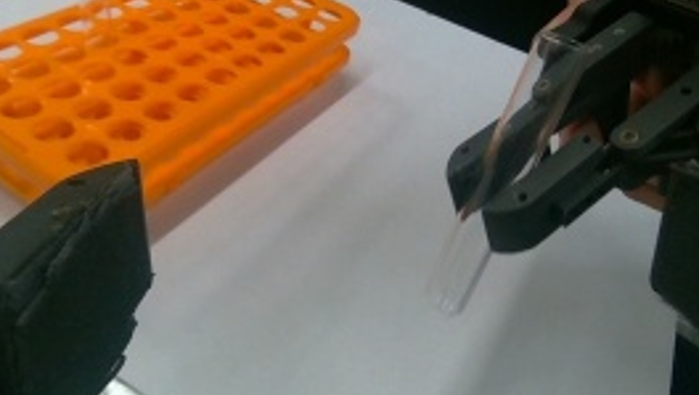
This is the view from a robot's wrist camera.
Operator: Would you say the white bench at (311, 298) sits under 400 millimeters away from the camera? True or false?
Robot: True.
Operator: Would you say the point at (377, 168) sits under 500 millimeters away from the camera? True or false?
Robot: True.
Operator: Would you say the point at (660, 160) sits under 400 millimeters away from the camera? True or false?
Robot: True.
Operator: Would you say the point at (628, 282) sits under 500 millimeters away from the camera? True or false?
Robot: True.
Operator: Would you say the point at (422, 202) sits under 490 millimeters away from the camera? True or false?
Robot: True.
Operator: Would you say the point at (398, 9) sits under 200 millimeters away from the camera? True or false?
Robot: False.
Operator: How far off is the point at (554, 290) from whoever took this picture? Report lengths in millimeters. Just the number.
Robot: 317
